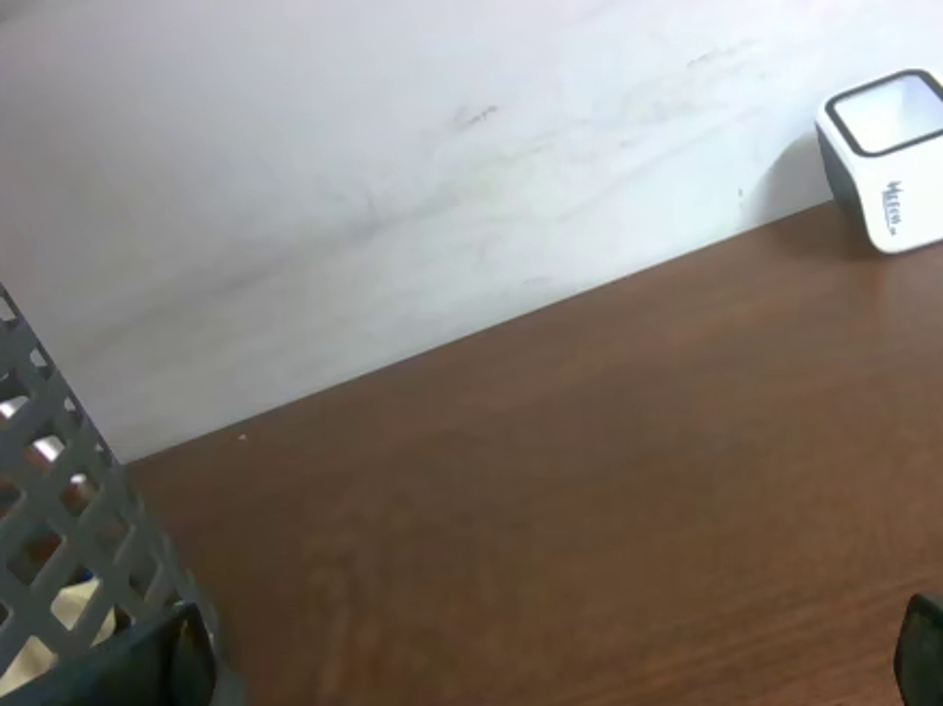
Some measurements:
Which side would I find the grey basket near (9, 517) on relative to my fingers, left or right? Left.
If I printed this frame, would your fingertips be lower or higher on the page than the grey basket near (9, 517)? Lower.
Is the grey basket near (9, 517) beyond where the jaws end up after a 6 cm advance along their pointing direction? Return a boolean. True
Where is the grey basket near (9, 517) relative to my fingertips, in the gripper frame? Left: 19.0 cm / down: 7.3 cm / forward: 12.4 cm.
